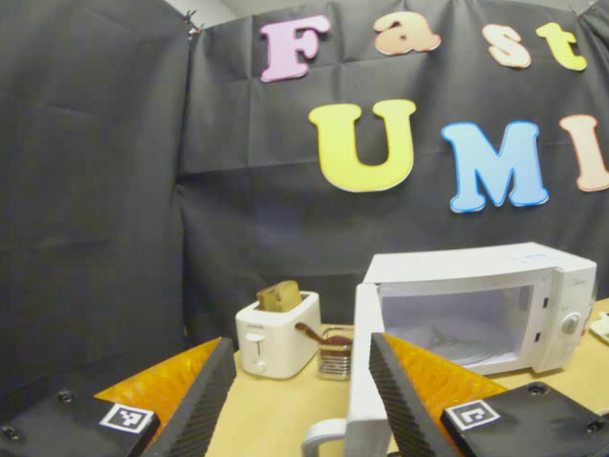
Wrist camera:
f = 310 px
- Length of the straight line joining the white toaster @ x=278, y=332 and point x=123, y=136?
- 30.9 in
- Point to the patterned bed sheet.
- I can't spot any patterned bed sheet.
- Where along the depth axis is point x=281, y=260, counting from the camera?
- 39.0 in
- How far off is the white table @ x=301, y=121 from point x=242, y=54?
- I can't answer that: there isn't a white table in the photo.
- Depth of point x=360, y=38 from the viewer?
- 38.5 in
